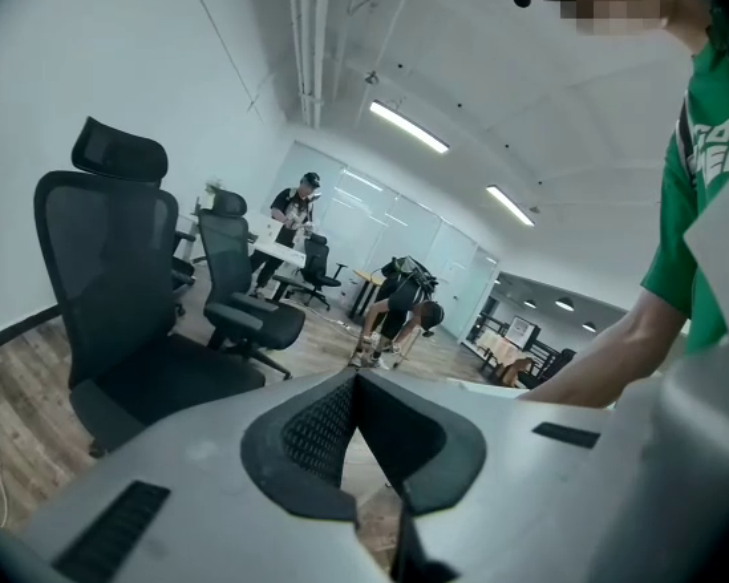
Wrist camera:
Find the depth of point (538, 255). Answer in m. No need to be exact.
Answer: 3.7 m
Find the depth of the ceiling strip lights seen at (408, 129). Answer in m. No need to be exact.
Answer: 2.2 m
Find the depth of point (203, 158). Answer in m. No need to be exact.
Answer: 1.3 m
